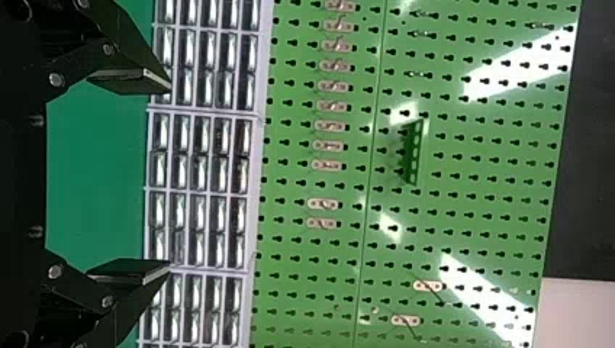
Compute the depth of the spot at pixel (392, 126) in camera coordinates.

31.5 inches

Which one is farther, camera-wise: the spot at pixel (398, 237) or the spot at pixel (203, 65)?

The spot at pixel (398, 237)

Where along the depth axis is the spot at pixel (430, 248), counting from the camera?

33.1 inches

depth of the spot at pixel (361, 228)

32.2 inches

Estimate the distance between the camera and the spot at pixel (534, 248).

32.6 inches

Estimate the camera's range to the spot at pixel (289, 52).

30.8 inches

